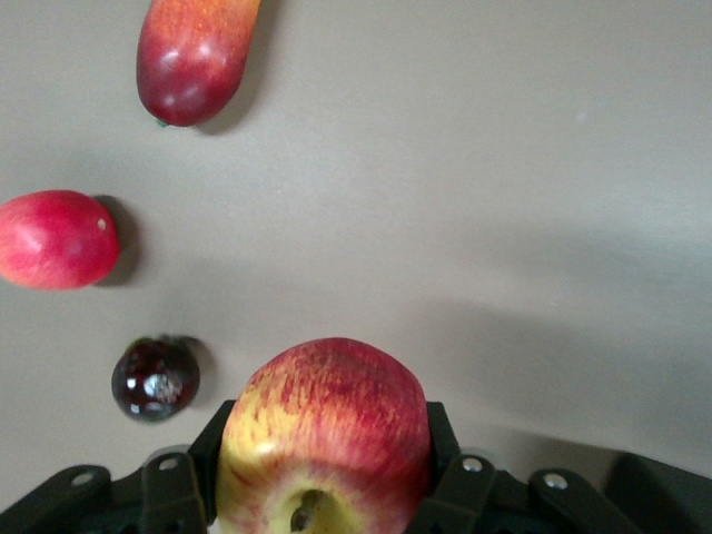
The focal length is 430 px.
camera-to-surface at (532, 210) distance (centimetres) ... 28.9
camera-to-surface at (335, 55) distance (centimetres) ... 29.7
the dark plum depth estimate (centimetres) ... 30.3
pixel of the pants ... Not in frame.
